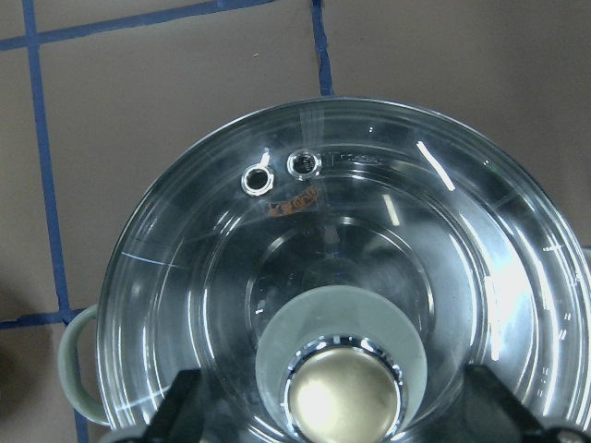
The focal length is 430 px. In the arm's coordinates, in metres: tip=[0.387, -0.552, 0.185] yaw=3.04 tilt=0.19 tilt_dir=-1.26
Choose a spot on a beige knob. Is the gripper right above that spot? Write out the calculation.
Beige knob: pixel (343, 396)
Where the gripper would land: (328, 376)
Offset right in the image ≈ 0.004 m
Offset up in the image ≈ -0.003 m
Image right, in the arm's axes = (cos(yaw), sin(yaw)) = (cos(3.04), sin(3.04)) = (-0.995, 0.101)
Image up, in the arm's axes = (-sin(yaw), cos(yaw)) = (-0.101, -0.995)
Move = offset right · image right + offset up · image up = 0.004 · (-0.995, 0.101) + (-0.003) · (-0.101, -0.995) = (-0.004, 0.003) m
Goal = tip + move = (0.387, -0.552) + (-0.004, 0.003) = (0.383, -0.549) m
Length of the move = √((-0.004)² + 0.003²) = 0.005 m
Lined up (within 0.02 m)? 0.005 < 0.02, so yes
